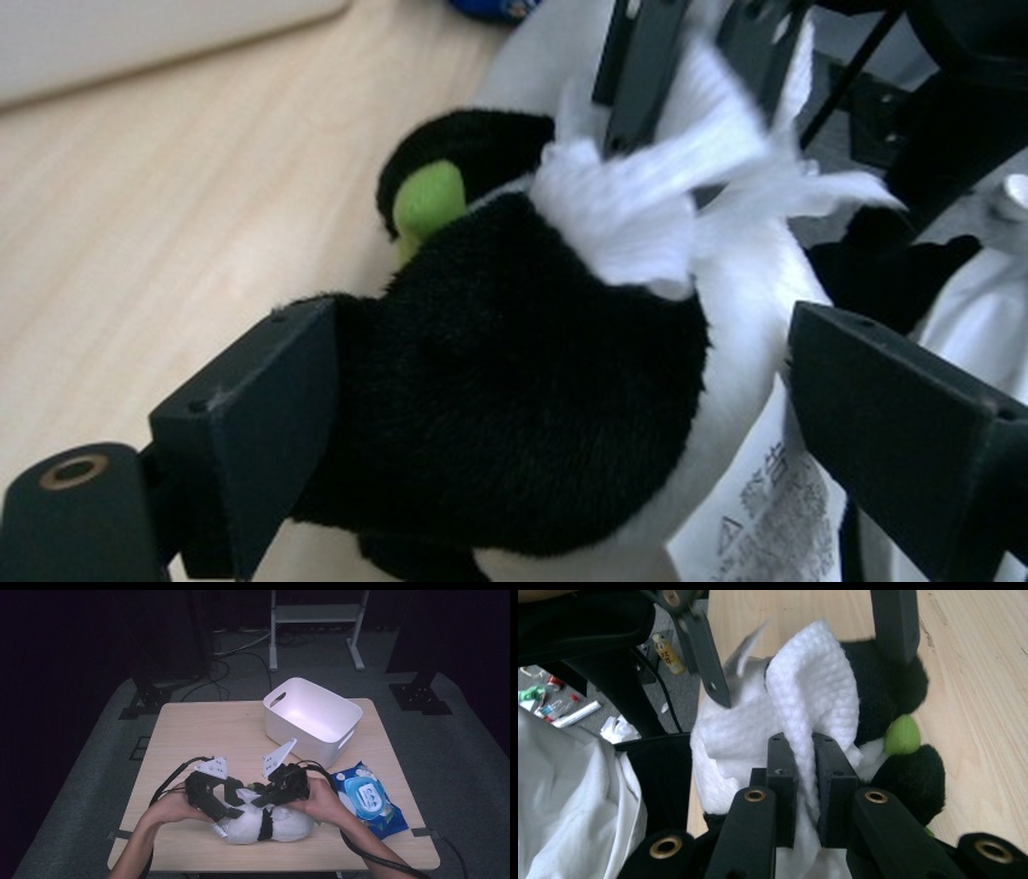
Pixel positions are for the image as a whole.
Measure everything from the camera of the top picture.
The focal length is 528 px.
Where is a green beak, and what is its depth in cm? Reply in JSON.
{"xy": [429, 200], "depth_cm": 11.3}
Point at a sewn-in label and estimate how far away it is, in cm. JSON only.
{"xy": [755, 520], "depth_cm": 9.8}
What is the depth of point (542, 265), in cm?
10.0
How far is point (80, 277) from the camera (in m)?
0.223
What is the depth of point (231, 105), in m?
0.272
